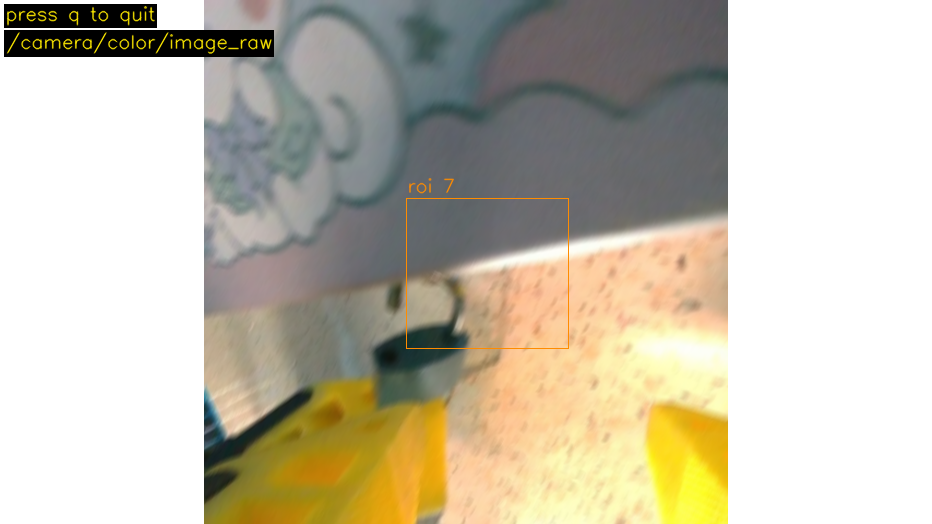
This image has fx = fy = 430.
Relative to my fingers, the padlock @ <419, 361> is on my left.
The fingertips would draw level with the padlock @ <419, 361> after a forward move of 0.020 meters.
